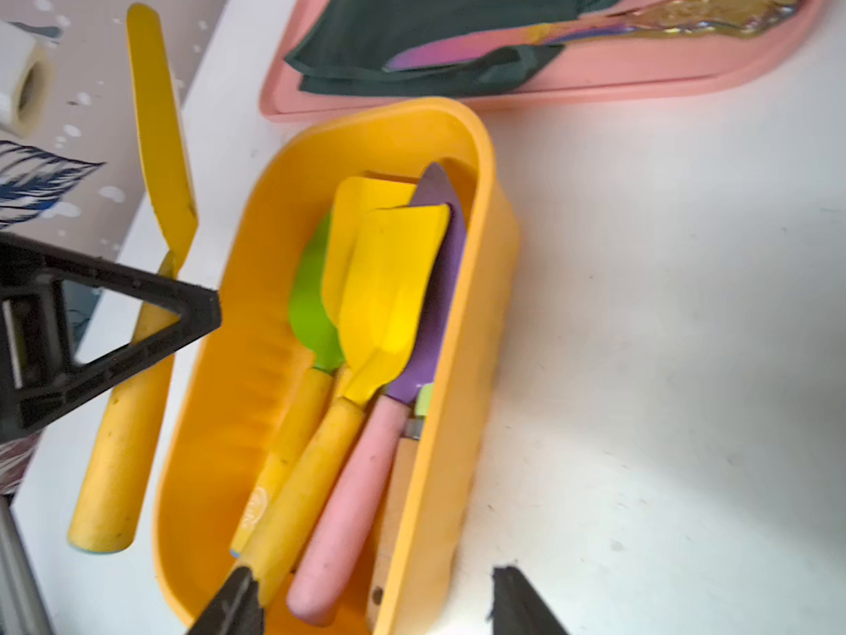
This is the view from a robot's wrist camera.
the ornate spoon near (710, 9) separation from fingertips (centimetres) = 26
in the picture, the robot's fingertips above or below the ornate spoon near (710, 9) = below
